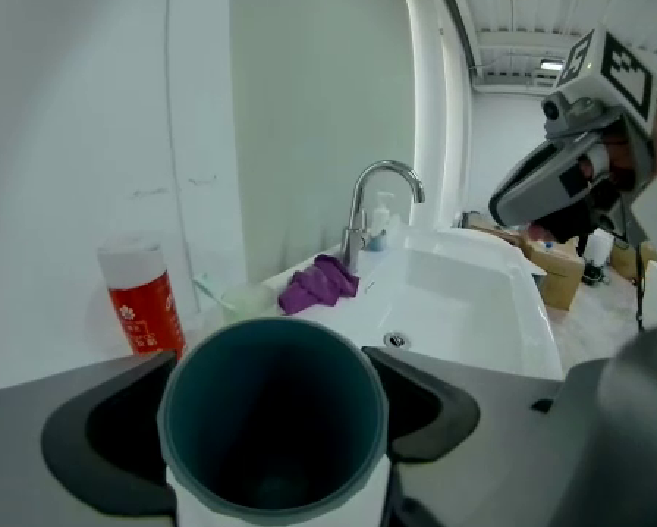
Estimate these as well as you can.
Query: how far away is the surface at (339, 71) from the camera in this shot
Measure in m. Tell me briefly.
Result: The surface at (339, 71) has a depth from the camera of 0.619 m.
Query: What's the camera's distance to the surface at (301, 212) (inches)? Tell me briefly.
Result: The surface at (301, 212) sits 25.4 in from the camera.
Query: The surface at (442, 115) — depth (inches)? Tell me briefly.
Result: The camera sees the surface at (442, 115) at a depth of 52.4 in.
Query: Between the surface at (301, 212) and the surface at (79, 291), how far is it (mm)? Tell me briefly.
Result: Between the surface at (79, 291) and the surface at (301, 212), the distance is 563 mm.
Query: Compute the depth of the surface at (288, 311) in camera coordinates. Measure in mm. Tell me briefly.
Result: The distance from the camera to the surface at (288, 311) is 360 mm.
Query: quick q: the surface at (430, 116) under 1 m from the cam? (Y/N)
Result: N
